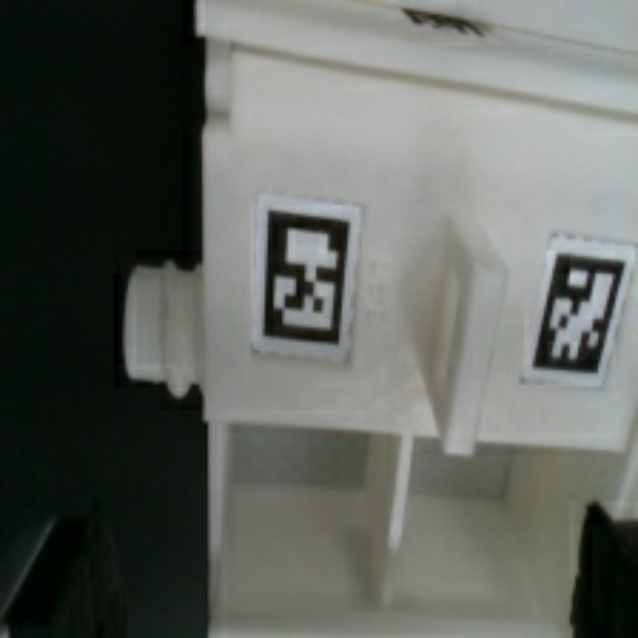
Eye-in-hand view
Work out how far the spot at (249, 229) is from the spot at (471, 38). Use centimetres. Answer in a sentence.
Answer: The real-world distance between the spot at (249, 229) and the spot at (471, 38) is approximately 6.0 cm.
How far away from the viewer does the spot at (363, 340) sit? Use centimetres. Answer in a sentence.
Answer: The spot at (363, 340) lies at roughly 11.7 cm from the camera.
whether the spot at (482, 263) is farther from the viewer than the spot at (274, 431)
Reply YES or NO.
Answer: NO
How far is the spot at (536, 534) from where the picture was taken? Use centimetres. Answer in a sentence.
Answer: Measured from the camera, the spot at (536, 534) is 18.9 cm away.
